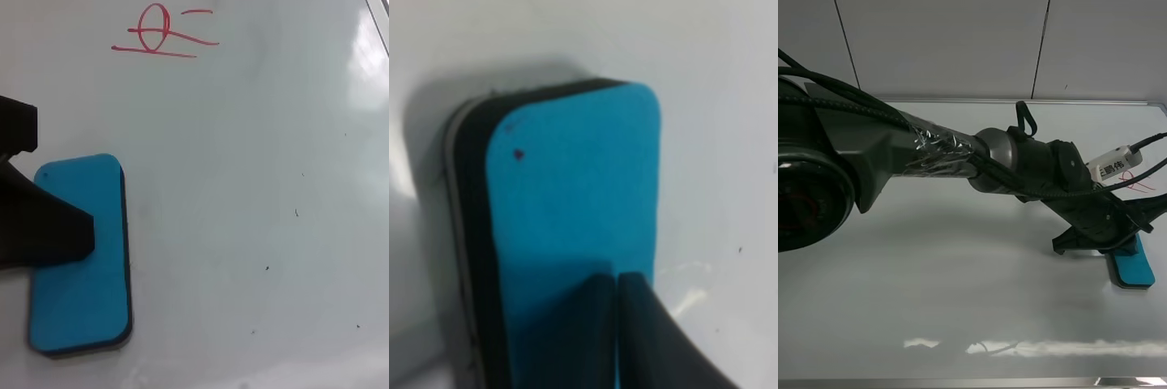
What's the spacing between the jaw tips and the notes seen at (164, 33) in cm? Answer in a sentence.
The distance separating the notes seen at (164, 33) from the fingertips is 38.4 cm.
